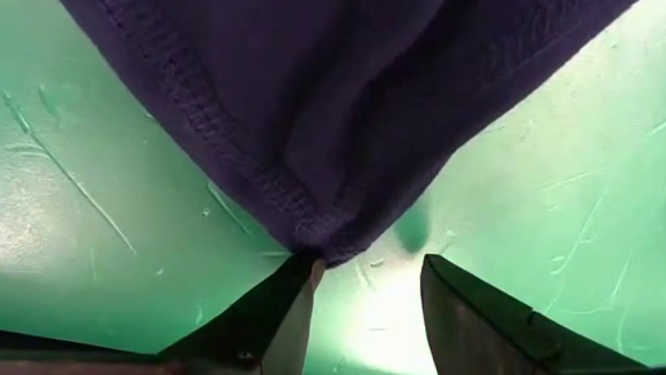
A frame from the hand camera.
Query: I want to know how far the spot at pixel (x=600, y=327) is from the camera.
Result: approx. 159 millimetres
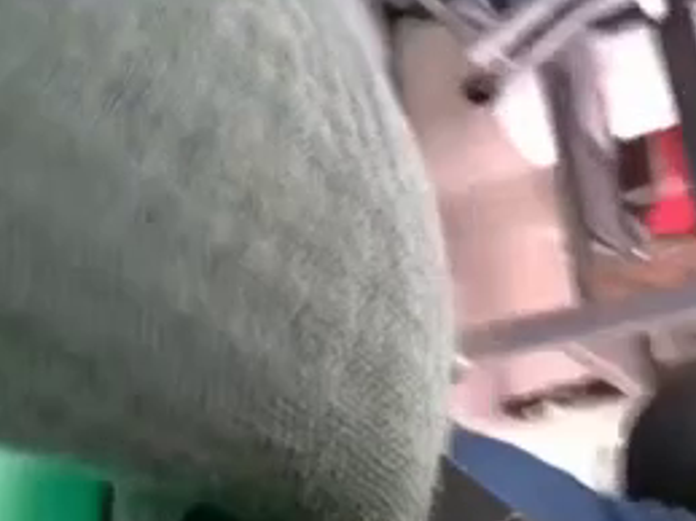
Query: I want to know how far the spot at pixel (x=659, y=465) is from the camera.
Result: approx. 844 millimetres
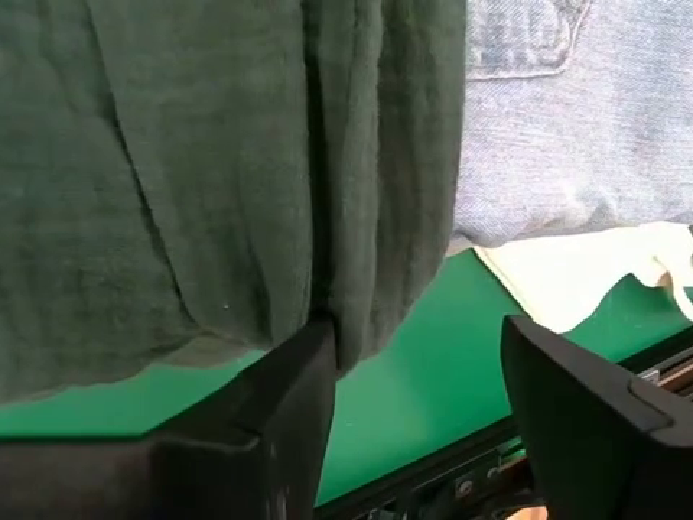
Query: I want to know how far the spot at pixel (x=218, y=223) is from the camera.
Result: approx. 119 millimetres
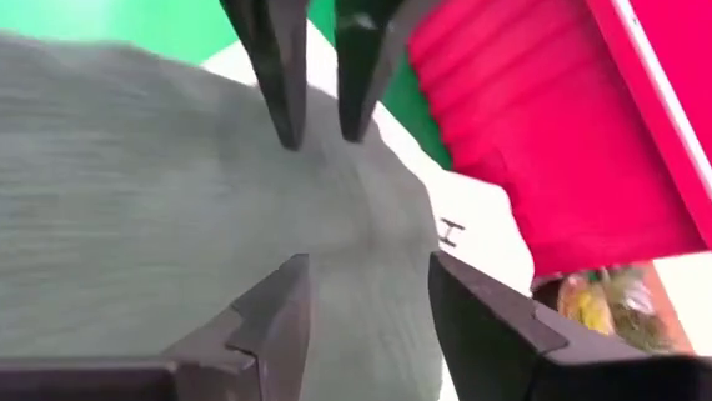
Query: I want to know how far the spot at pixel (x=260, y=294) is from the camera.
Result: approx. 77 millimetres
